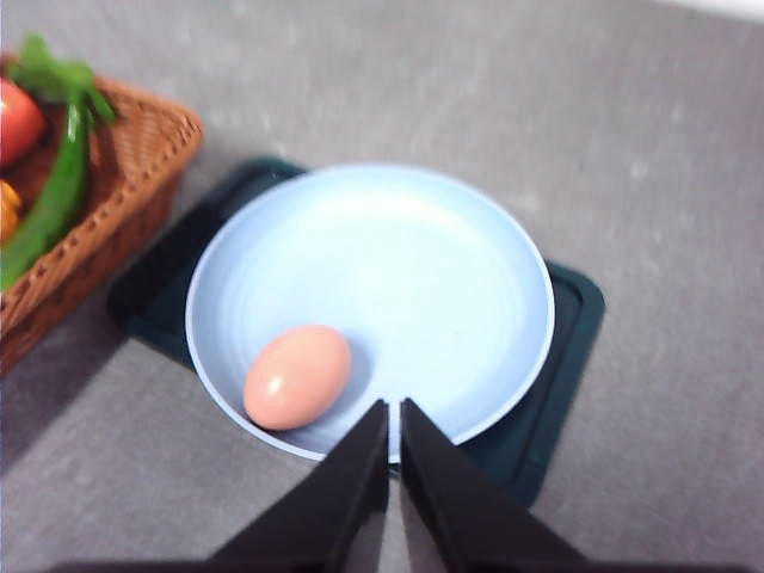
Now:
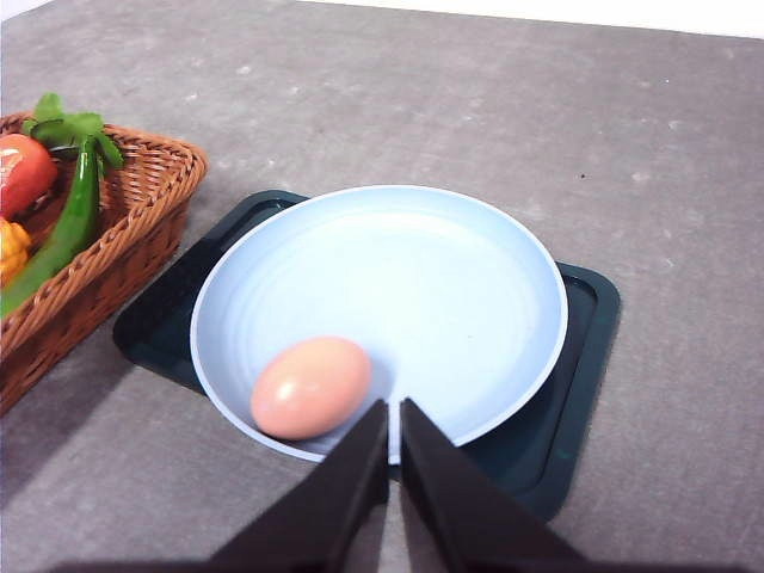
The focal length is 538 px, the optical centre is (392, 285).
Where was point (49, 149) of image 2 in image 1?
[37, 101]
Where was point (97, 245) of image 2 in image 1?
[92, 219]
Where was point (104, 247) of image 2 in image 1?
[99, 223]
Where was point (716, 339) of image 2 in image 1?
[690, 350]
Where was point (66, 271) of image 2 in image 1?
[61, 247]
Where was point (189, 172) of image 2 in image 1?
[185, 142]
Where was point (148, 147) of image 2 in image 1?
[141, 108]
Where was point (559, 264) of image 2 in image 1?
[549, 264]
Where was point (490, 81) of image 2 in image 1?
[497, 48]
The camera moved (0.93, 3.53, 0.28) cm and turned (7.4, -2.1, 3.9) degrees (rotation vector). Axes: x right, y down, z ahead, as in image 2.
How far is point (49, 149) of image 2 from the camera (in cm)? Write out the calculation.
Same point in image 1: (37, 101)
Lens distortion: small
Corrected for the turn = (37, 101) rotated by (-7.4, 2.1, -3.9) degrees = (66, 201)
Parallax in y = 201 - 149 = 52 px
Pixels from centre = 201 - 285 = -84 px
Depth = (focal length × move down - pixels from centre × move ahead) / parallax = (538 × 3.53 - (-84) × 0.28) / 52 = (1899.14 - (-23.52)) / 52 = 1922.66 / 52 = 37.0 cm
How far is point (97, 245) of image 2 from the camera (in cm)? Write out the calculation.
Same point in image 1: (92, 219)
Lens distortion: small
Corrected for the turn = (92, 219) rotated by (-7.4, 2.1, -3.9) degrees = (117, 309)
Parallax in y = 309 - 245 = 64 px
Pixels from centre = 309 - 285 = 24 px
Depth = (focal length × move down - pixels from centre × move ahead) / parallax = (538 × 3.53 - 24 × 0.28) / 64 = (1899.14 - 6.72) / 64 = 1892.42 / 64 = 29.6 cm
